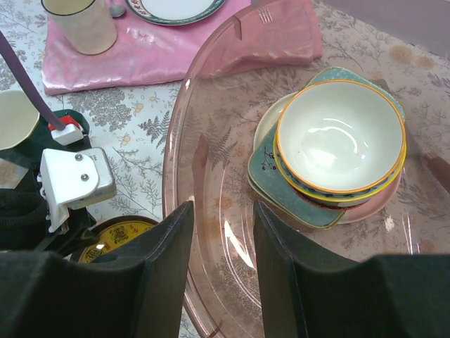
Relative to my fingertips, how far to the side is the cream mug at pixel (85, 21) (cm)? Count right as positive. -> -21.6
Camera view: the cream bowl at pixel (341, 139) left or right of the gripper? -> right
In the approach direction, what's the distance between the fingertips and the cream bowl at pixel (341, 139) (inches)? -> 4.4
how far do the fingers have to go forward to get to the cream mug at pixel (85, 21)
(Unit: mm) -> 366
